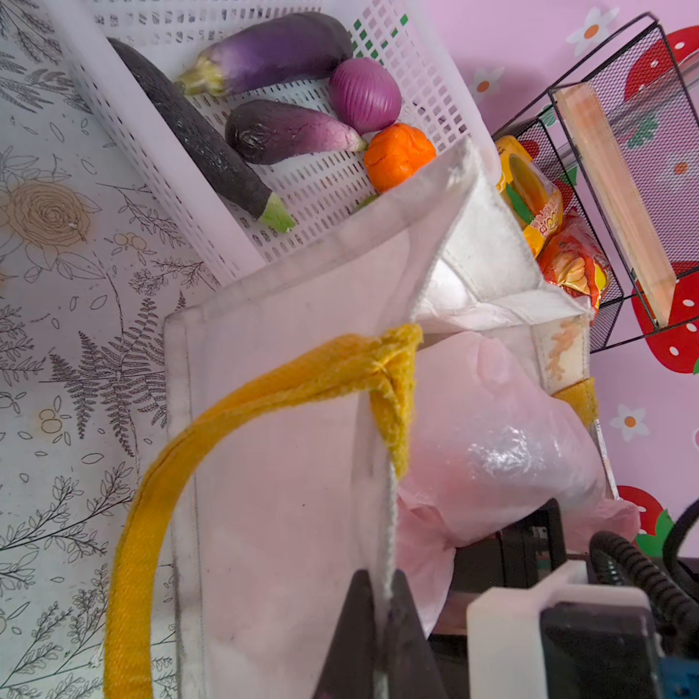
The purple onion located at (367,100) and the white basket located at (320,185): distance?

8.5 cm

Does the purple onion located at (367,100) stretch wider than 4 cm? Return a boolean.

true

